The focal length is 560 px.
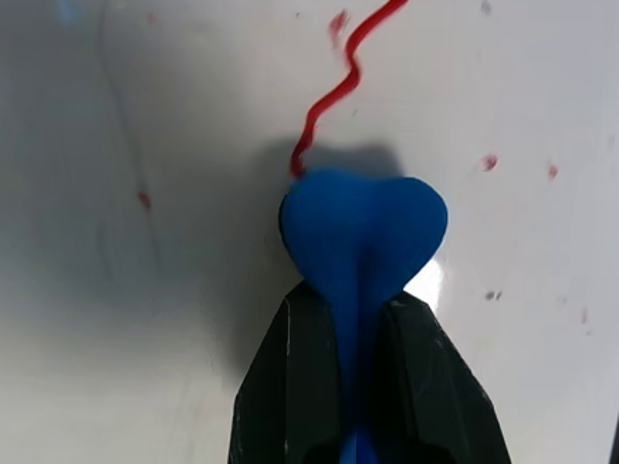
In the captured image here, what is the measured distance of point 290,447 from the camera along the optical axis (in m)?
0.08

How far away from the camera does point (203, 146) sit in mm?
112

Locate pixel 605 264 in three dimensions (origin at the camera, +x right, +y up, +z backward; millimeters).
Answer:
(77, -9, -144)

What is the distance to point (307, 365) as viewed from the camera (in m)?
0.09

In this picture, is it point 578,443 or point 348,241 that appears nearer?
point 348,241

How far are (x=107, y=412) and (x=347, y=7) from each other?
0.332 feet

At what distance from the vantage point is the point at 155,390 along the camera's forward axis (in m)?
0.12

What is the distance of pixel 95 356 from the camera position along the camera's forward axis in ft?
0.39

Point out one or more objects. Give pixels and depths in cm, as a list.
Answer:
- red scribble (348, 80): 11.5 cm
- eraser (364, 243): 11.2 cm

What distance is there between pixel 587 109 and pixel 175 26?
0.302 feet

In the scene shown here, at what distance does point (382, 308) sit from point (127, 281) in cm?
5.4

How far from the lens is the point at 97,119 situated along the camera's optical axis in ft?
0.35

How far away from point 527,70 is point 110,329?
0.349 ft

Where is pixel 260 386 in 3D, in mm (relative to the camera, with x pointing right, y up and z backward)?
(-8, -25, -88)

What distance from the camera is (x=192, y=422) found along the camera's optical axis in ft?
0.42

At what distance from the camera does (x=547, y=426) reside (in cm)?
15.7

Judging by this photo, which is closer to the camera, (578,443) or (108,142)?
(108,142)
